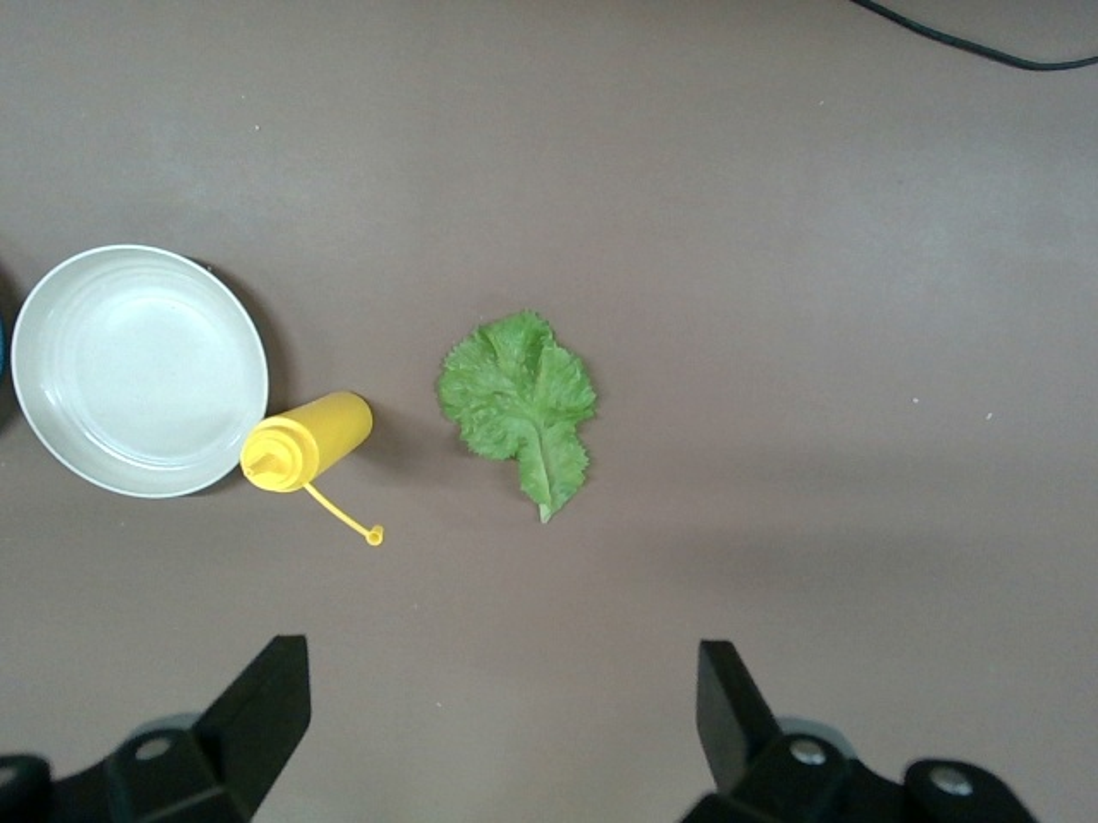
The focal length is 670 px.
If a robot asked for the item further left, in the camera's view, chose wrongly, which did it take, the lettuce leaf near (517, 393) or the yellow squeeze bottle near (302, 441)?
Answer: the lettuce leaf
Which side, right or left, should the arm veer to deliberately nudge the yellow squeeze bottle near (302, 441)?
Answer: left
